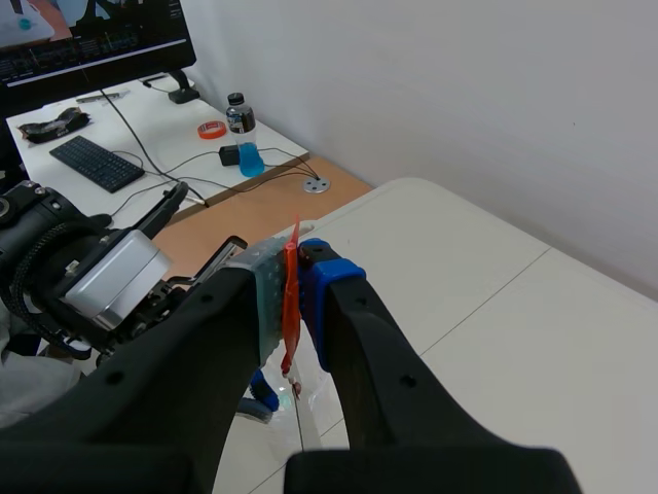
Identify whichever of the surface at column 600, row 416 and the bottle at column 242, row 133 lies farther from the camera.

The bottle at column 242, row 133

Quick one: depth of the surface at column 372, row 282? Roughly is fine.

54 cm

Estimate depth: the surface at column 641, row 281. Roughly is fine.

60 cm

Please tell me whether the surface at column 485, row 265 or the surface at column 295, row 190 is farther from the camera.

The surface at column 295, row 190

When you look at this picture and think about how far things are from the camera, which would you say is nearer, the surface at column 640, row 144 or the surface at column 303, row 181?

The surface at column 640, row 144

Calculate the distance from the bottle at column 242, row 133 to the surface at column 303, row 181. Roughly is fine.

21 cm

